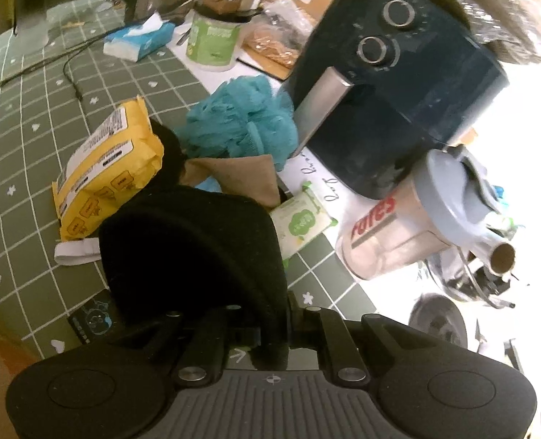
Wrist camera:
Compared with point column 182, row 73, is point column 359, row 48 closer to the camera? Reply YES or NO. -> YES
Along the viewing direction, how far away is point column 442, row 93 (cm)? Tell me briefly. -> 21.6cm from the camera.
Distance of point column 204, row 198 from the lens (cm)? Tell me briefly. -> Roughly 12.3cm from the viewpoint.
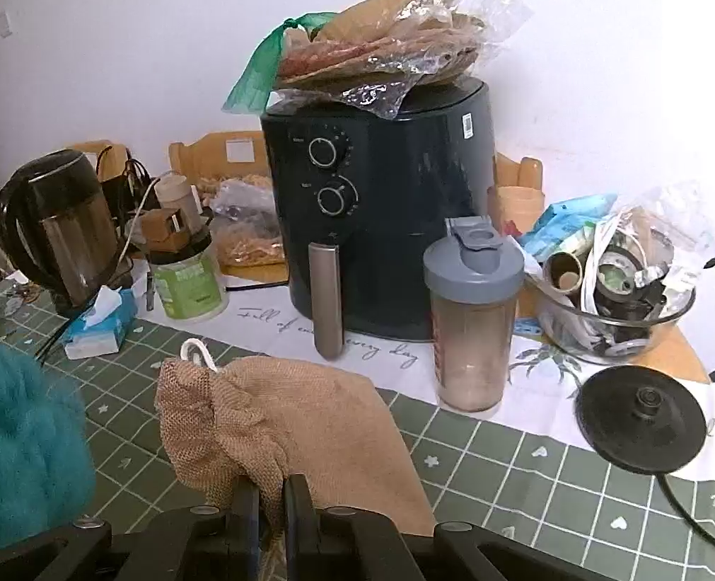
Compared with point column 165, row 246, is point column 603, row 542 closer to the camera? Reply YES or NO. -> YES
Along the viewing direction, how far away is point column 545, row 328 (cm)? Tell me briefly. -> 57.6cm from the camera.
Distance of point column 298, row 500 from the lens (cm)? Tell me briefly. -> Roughly 11.2cm from the viewpoint.
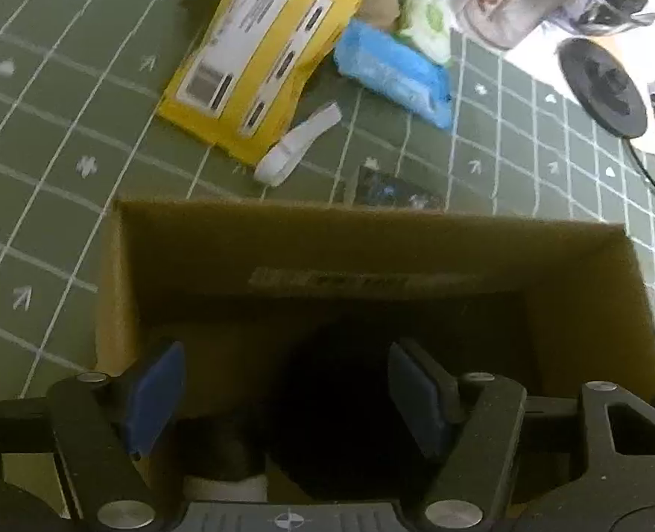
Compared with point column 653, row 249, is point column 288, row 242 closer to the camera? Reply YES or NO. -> YES
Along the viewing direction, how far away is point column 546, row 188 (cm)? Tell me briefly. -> 48.7cm from the camera.
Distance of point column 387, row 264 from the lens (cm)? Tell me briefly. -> Roughly 24.7cm from the viewpoint.
